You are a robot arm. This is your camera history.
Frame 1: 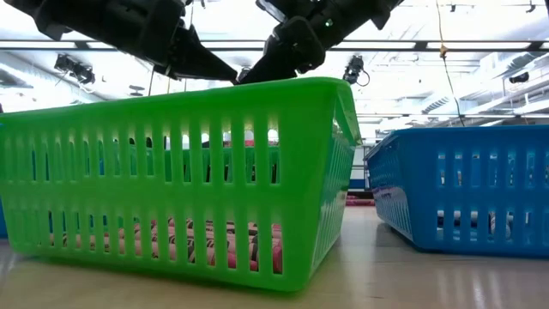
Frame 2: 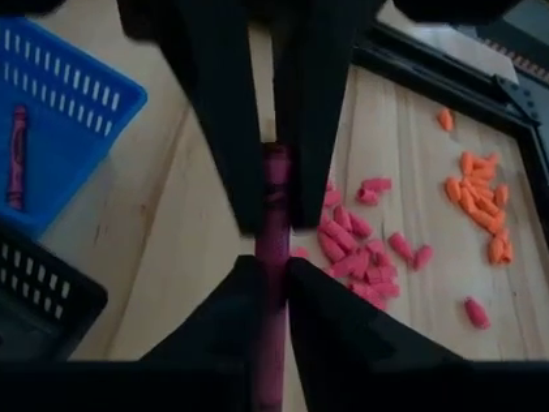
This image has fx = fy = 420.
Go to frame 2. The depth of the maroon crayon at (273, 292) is ten centimetres.
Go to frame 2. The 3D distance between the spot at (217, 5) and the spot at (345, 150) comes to thirty-two centimetres.
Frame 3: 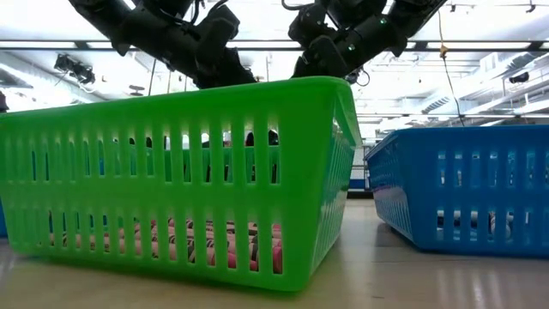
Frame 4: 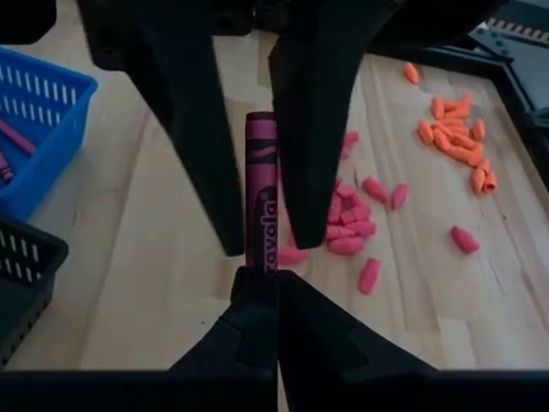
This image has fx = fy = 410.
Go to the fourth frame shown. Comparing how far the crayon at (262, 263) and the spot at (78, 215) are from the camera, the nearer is the crayon at (262, 263).
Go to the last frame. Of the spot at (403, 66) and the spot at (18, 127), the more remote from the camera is the spot at (403, 66).
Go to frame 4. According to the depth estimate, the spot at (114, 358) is twenty-three centimetres from the camera.
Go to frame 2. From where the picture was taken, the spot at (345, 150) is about forty centimetres away.
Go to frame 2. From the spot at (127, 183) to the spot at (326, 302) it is twenty-three centimetres.
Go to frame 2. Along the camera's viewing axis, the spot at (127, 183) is twenty-eight centimetres out.
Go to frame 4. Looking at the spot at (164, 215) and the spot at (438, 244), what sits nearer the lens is the spot at (164, 215).
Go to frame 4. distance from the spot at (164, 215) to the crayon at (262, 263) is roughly twenty centimetres
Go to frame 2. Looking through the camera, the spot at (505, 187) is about forty-seven centimetres away.
